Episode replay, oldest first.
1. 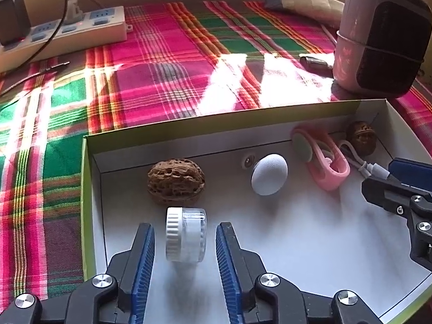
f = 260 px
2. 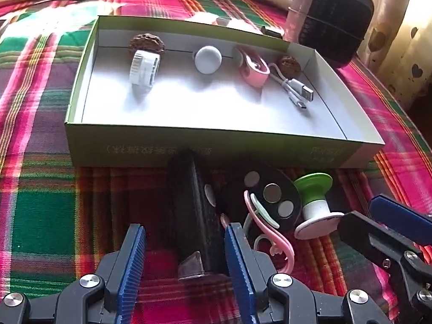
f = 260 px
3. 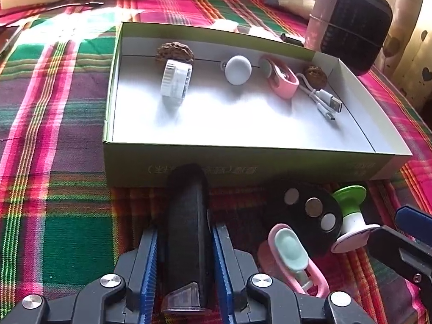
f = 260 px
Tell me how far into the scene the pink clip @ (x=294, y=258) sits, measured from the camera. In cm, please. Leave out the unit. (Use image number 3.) 10.9
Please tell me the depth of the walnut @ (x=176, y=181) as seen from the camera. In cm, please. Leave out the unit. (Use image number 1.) 13.2
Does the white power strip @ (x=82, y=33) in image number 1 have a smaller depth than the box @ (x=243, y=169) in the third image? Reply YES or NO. NO
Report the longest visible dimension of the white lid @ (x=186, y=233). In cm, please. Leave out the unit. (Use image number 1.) 2.7
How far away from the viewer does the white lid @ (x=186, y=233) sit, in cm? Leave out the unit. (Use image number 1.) 11.6
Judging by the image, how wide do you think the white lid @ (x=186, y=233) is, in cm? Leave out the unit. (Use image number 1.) 1.9
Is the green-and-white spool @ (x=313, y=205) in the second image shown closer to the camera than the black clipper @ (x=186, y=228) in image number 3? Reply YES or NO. NO
